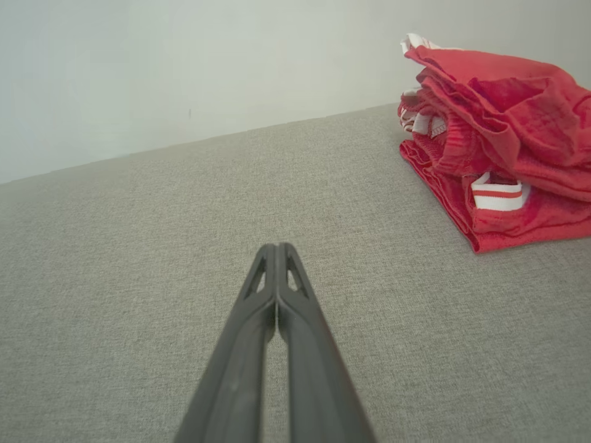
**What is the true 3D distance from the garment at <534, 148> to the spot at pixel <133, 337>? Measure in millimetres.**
About 272mm.

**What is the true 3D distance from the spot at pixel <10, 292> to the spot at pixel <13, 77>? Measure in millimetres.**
About 543mm.

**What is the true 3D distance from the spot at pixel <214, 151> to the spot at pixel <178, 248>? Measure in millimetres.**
About 192mm.

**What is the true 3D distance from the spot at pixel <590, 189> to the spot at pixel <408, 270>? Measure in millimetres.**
About 122mm.

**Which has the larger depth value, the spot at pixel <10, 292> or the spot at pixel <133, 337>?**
The spot at pixel <10, 292>.

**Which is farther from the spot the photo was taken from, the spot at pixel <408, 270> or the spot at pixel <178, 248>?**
The spot at pixel <178, 248>.

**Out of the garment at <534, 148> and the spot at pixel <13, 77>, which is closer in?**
The garment at <534, 148>.

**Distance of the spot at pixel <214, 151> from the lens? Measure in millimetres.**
About 398mm.

